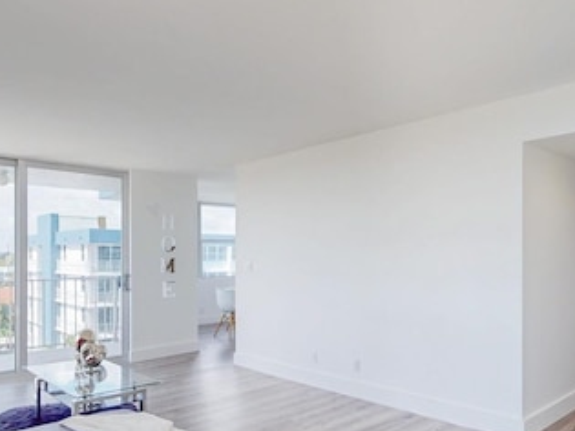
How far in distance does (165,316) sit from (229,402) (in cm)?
242

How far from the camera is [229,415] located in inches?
152

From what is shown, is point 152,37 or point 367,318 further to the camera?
point 367,318

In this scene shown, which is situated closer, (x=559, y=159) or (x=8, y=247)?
(x=559, y=159)

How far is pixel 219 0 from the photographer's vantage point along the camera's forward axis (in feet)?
7.27

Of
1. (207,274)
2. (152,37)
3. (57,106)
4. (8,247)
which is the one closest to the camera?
(152,37)

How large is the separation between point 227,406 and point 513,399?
2.27 m

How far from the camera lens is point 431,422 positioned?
3.68 meters

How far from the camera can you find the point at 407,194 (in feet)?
13.7

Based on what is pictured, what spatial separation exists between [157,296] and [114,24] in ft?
14.5

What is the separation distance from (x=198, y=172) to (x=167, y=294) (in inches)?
65.0

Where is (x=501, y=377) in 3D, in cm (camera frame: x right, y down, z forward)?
(154, 117, 346)

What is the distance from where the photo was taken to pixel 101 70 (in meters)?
2.98

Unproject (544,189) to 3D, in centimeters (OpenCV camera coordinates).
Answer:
(195, -19, 374)

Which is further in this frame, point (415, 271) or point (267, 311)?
point (267, 311)

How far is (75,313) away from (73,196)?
1.41 meters

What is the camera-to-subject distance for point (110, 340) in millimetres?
6068

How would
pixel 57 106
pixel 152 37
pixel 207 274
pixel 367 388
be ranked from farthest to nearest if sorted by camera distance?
1. pixel 207 274
2. pixel 367 388
3. pixel 57 106
4. pixel 152 37

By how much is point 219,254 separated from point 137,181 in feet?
11.4

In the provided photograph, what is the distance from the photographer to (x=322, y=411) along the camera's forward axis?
396cm

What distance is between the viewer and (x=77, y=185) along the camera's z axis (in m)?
6.05

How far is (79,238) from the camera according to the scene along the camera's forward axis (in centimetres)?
587

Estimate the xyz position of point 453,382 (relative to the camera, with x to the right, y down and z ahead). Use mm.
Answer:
(1295, 1309, 3729)
